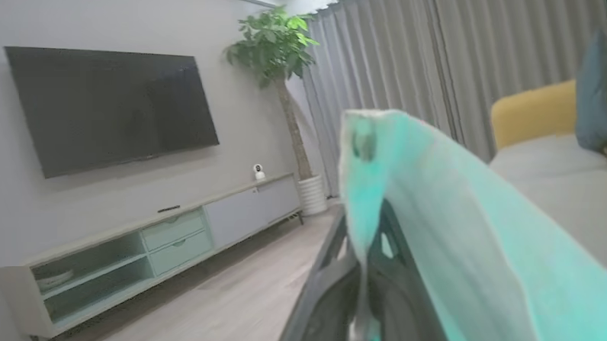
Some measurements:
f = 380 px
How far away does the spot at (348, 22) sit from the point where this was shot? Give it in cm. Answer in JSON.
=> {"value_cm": 394.4}
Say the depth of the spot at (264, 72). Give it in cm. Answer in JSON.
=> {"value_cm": 363.3}
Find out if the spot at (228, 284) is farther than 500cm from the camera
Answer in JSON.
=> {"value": false}
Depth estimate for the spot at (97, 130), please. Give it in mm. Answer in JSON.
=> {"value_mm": 2490}
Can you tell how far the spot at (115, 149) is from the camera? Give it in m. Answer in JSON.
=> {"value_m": 2.543}
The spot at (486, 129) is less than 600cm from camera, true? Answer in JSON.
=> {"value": true}
